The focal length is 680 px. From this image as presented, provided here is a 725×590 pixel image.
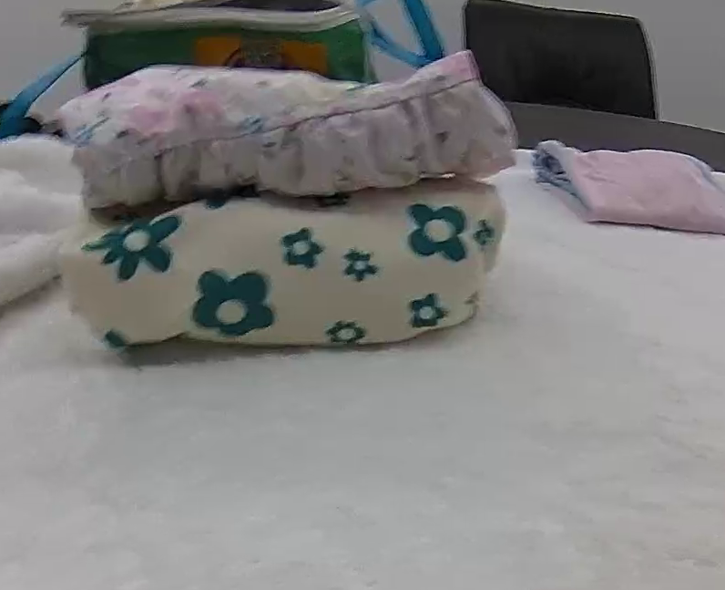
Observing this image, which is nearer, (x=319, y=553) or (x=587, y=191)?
(x=319, y=553)

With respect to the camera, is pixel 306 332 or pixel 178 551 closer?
pixel 178 551

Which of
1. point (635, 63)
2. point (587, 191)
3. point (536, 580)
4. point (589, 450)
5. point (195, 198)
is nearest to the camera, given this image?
point (536, 580)

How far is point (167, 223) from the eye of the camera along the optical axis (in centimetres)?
25.9

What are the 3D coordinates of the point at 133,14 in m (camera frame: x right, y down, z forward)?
(-0.214, -0.287, 0.601)

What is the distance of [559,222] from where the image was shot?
44.5 centimetres

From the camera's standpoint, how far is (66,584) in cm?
16.1

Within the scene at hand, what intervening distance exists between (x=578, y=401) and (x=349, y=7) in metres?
0.509

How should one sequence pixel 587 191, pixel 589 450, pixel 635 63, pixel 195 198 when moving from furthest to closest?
pixel 635 63 → pixel 587 191 → pixel 195 198 → pixel 589 450

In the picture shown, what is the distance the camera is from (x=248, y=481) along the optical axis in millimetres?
203

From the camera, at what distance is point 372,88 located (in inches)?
10.34

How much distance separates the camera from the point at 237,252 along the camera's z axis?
26.0cm

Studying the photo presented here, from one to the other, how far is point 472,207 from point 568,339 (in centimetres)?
7.3

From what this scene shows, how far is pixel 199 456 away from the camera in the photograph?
214 mm

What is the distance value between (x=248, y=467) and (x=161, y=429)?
0.132 feet

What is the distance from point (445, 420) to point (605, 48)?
5.443ft

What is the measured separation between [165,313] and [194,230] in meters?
0.034

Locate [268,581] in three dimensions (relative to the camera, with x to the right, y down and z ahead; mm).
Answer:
(-25, 75, 166)

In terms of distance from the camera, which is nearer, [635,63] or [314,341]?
[314,341]

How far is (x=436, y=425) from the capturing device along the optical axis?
0.233m

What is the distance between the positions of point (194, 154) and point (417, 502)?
155mm

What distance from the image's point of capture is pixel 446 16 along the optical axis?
98.83 inches

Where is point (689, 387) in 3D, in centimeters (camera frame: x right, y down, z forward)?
(14.0, 3.3, 26.4)
